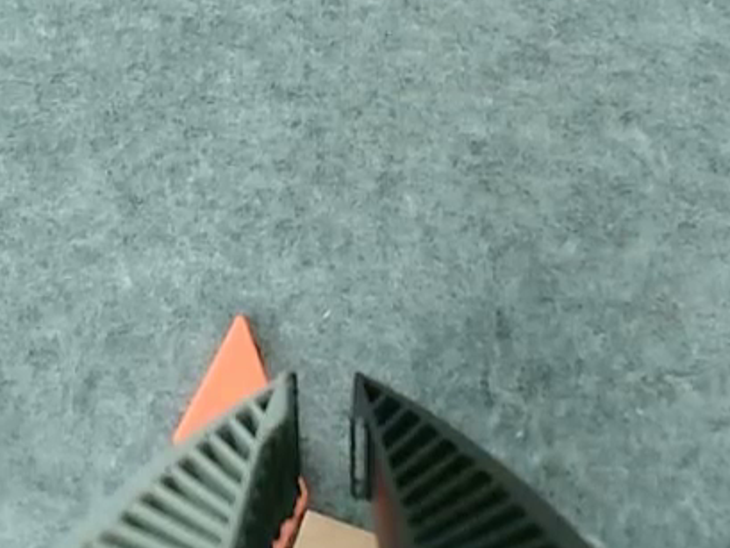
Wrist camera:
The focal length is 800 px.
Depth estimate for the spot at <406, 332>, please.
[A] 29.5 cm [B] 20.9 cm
B
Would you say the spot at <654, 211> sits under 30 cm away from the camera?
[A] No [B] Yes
B
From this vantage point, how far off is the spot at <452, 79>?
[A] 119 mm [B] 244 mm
B
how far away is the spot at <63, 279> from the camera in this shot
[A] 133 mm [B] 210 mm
B
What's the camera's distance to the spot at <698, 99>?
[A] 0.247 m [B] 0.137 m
A
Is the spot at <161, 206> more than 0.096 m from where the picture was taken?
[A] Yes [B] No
A
